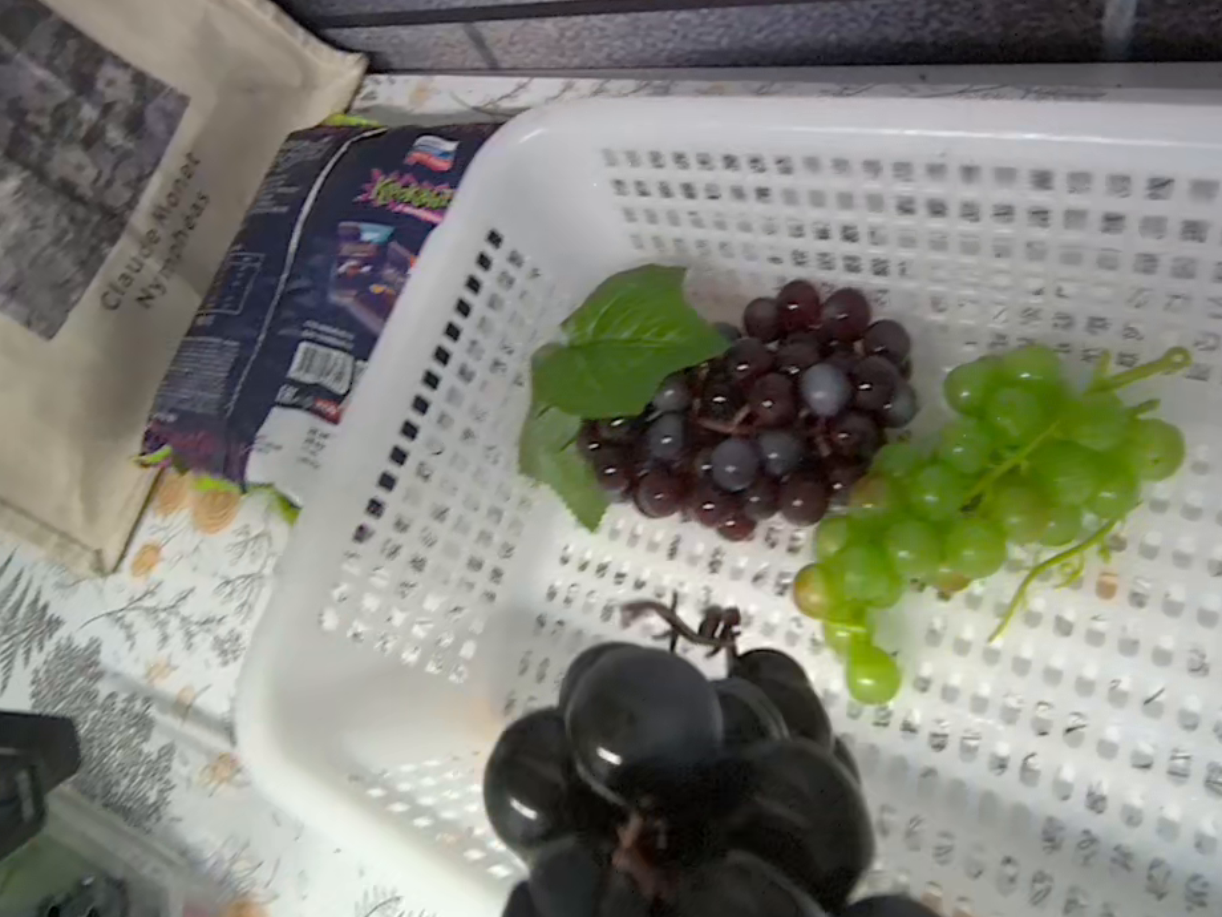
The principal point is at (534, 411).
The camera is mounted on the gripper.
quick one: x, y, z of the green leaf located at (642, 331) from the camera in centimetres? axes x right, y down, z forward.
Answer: (3.3, -3.2, 35.2)
